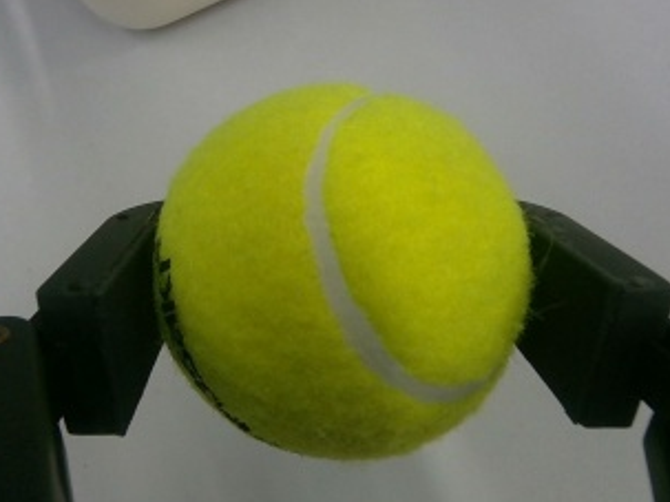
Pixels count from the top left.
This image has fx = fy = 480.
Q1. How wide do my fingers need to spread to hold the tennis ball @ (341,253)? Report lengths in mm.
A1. Approximately 61 mm

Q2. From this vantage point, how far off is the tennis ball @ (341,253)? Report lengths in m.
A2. Approximately 0.065 m

